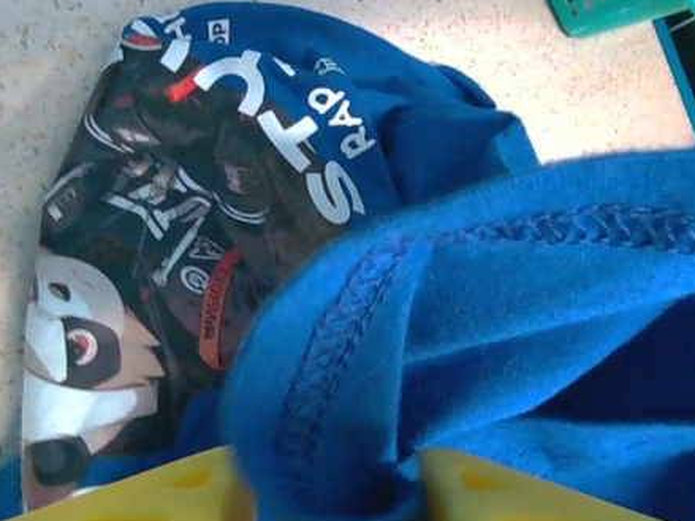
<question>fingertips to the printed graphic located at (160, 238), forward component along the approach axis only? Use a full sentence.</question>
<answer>The forward distance from the fingertips along the gripper's axis to the printed graphic located at (160, 238) is 13.6 centimetres.</answer>
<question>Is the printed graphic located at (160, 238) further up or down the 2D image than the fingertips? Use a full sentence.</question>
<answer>The printed graphic located at (160, 238) is further up in the 2D image.</answer>
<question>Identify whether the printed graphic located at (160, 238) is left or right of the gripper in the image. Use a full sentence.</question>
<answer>With the gripper as reference, the printed graphic located at (160, 238) sits to the left.</answer>
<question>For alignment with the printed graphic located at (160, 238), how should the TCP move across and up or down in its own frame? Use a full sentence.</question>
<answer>The sideways and vertical offset from the gripper's axis to the printed graphic located at (160, 238) is 6.5 centimetres to the left and 2.6 centimetres down.</answer>
